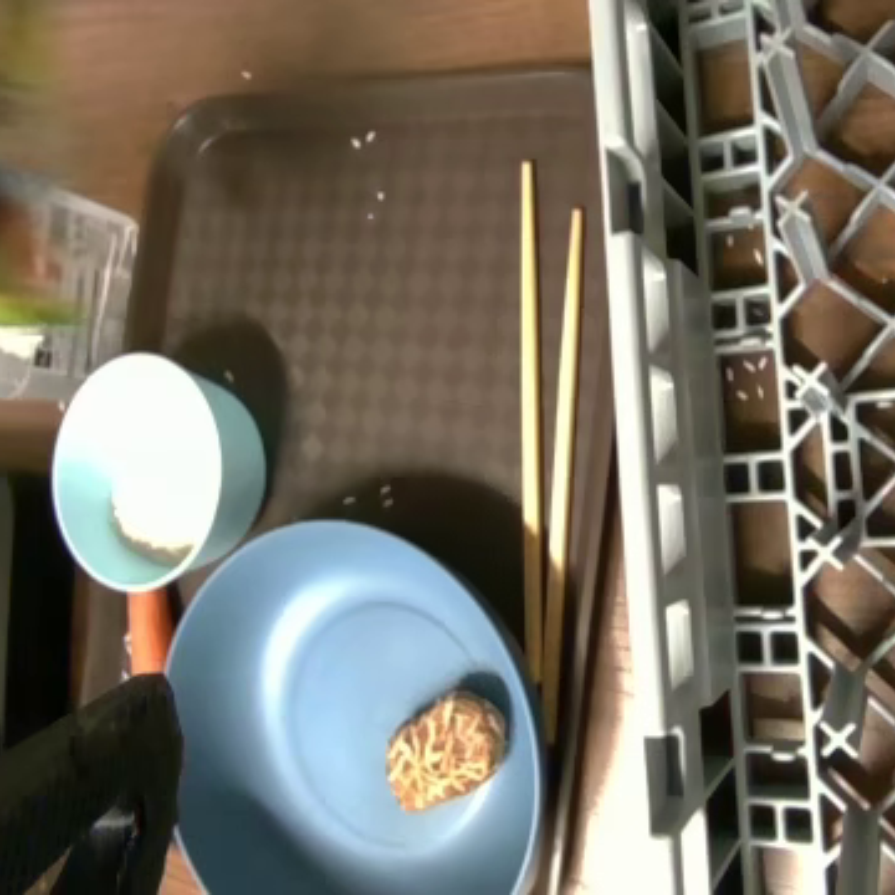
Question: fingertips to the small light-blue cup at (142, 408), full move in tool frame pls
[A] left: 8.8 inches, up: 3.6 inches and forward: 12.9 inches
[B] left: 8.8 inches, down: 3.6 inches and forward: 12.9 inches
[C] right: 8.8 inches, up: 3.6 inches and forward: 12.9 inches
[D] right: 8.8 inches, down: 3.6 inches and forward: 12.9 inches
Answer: B

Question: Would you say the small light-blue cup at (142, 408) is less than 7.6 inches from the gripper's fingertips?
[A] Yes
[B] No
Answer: B

